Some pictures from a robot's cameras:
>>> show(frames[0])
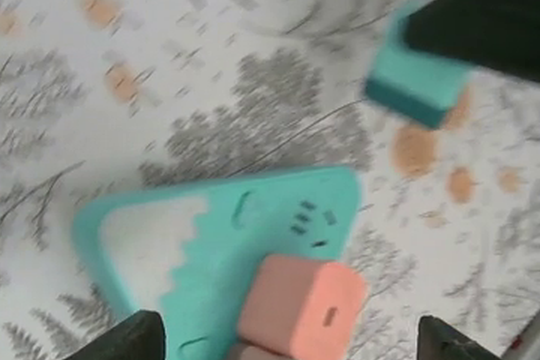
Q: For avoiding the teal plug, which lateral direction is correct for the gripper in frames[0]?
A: left
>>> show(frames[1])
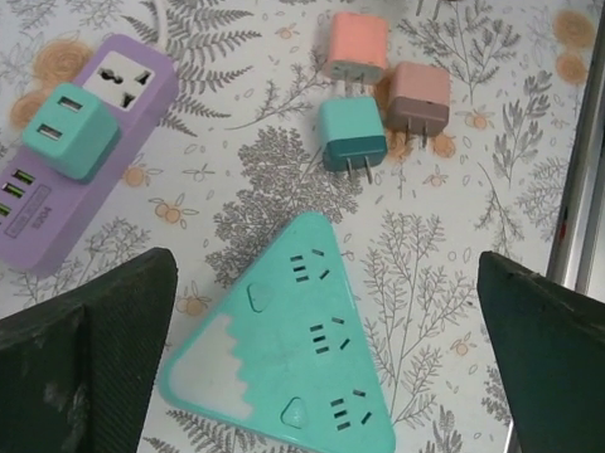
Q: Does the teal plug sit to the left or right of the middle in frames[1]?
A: left
